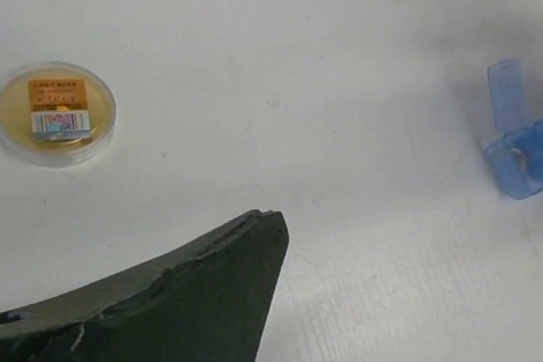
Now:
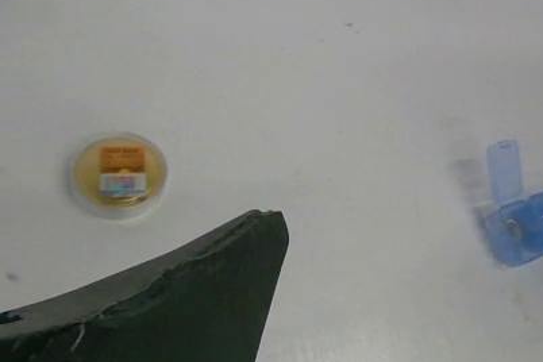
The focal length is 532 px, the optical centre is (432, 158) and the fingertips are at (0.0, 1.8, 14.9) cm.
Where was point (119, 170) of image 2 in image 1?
[54, 108]
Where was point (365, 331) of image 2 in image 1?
[363, 278]
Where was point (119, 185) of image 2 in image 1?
[56, 125]
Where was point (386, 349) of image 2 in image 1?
[388, 296]
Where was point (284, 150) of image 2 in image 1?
[255, 79]
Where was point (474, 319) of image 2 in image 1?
[481, 257]
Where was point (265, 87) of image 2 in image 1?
[227, 6]
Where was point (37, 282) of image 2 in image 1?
out of view
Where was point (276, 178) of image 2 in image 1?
[248, 112]
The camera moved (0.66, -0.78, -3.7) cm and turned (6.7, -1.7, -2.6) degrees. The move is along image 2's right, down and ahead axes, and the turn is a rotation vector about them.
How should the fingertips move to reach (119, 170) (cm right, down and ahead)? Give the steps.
In image 1: (54, 108)
Lens distortion: small
Corrected for the turn = (54, 108) rotated by (-6.7, 1.7, 2.6) degrees = (81, 154)
Shift in x = 81 − 119 = -38 px
Pixels from centre = 81 − 432 = -351 px
Depth = (focal length × move right − pixels from centre × move ahead) ÷ shift = (532 × 0.66 − (-351) × (-3.7)) ÷ (-38) = (351.12 − 1298.7) ÷ (-38) = -947.58 ÷ (-38) = 24.9 cm
Right of the camera ≈ -14.8 cm
Down from the camera ≈ 0.6 cm
Offset = (right, down, depth) − fingertips = (-14.8, 0.6, 24.9) − (0.0, 1.8, 14.9) = (-14.8, -1.2, 10.0) cm
Between the fingers? no
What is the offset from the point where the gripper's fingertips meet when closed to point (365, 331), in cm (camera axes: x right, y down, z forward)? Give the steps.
In image 1: (363, 278)
Lens distortion: small, but the point shifts too little to triangulate reliably
Estimated depth ≈ 28.4 cm
Right of the camera = (x − centre x) × depth ÷ focal length = (365 − 432) × 28.4 ÷ 532 = -3.6 cm
Down from the camera = (y − centre y) × depth ÷ focal length = (331 − 158) × 28.4 ÷ 532 = 9.2 cm
Offset = (right, down, depth) − fingertips = (-3.6, 9.2, 28.4) − (0.0, 1.8, 14.9) = (-3.6, 7.4, 13.5) cm
Between the fingers? no
